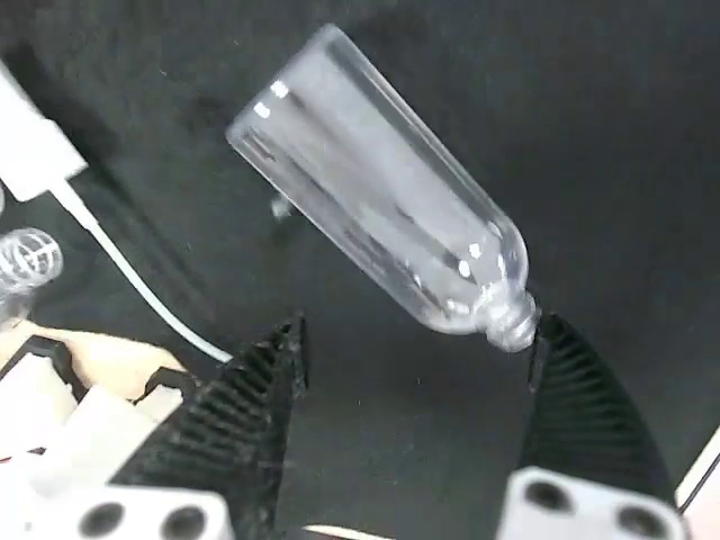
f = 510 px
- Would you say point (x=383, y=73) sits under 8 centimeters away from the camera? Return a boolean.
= False
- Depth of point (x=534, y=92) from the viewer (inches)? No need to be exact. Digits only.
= 6
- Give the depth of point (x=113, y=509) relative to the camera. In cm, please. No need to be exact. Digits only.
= 7
